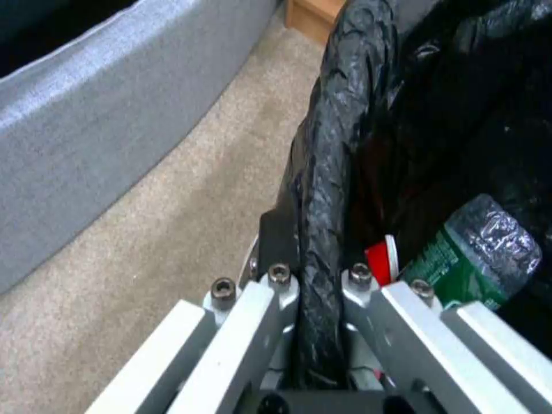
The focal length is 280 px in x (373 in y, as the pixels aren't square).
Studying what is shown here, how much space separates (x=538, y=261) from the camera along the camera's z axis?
18.1cm

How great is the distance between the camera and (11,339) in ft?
1.164

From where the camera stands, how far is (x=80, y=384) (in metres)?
0.344

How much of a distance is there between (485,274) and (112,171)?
1.460ft

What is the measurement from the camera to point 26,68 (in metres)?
0.290

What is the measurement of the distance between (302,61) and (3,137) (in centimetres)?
53.1

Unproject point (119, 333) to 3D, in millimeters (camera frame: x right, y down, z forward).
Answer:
(-211, 128, 372)

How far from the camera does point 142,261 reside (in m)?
0.414

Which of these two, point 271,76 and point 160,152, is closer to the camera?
point 160,152

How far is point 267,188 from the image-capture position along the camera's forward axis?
0.493 metres

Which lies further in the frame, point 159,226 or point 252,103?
point 252,103

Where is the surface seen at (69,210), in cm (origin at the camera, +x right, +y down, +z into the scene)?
(-28.7, 0.5, 38.3)

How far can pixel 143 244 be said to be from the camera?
0.424 metres

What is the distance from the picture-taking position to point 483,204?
7.68 inches

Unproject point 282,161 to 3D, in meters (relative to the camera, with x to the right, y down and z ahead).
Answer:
(0.009, -0.062, 0.523)

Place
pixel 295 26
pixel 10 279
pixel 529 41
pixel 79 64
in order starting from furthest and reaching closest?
pixel 295 26
pixel 10 279
pixel 79 64
pixel 529 41

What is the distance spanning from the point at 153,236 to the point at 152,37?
0.213 metres

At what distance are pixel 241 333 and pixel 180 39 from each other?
410 millimetres

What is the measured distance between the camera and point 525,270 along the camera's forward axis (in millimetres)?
181

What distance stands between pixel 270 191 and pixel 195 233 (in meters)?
0.137

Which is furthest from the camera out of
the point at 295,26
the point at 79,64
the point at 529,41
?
the point at 295,26

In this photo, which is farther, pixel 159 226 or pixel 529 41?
pixel 159 226

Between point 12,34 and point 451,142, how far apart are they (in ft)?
1.348
